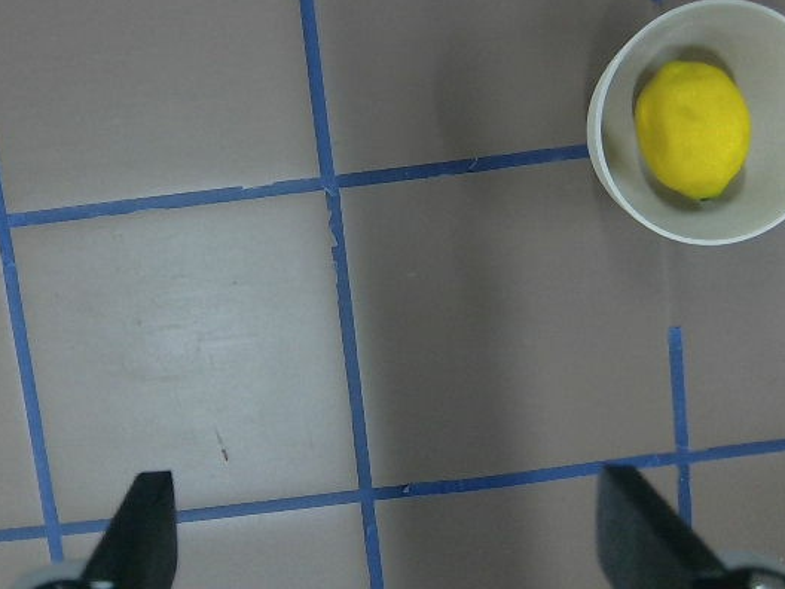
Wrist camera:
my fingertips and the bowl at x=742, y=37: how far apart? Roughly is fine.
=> 43 cm.
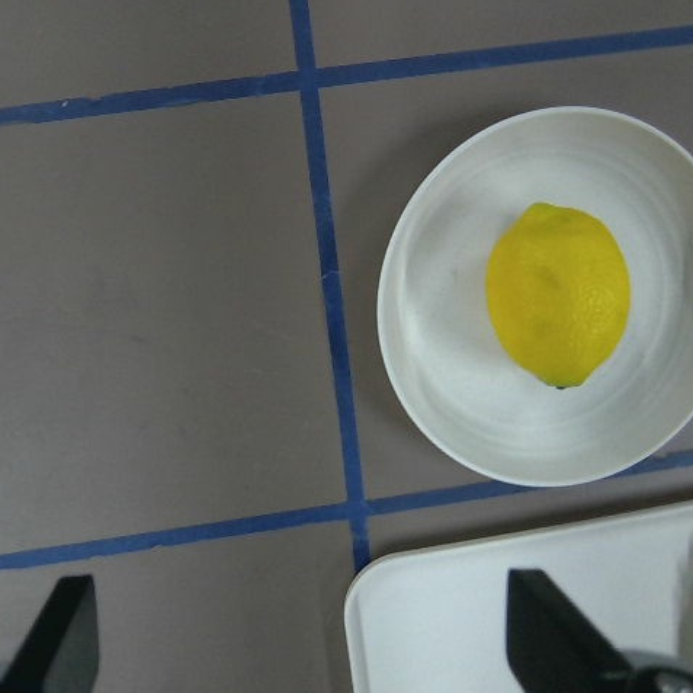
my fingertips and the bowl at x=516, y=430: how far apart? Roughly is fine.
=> 26 cm.
